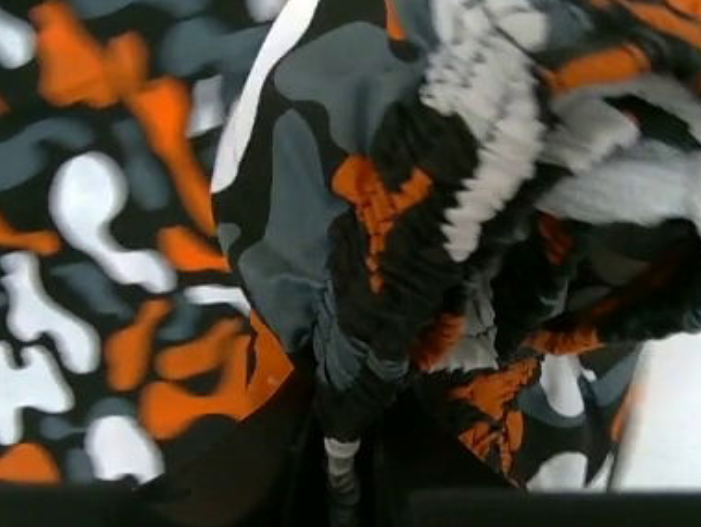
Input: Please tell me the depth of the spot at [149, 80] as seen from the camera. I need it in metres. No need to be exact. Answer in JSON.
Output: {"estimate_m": 0.29}
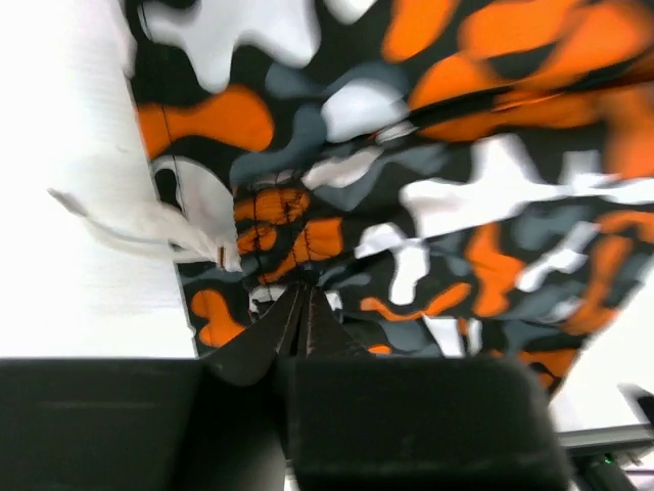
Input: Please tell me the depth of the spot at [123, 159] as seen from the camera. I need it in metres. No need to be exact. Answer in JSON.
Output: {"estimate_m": 0.15}
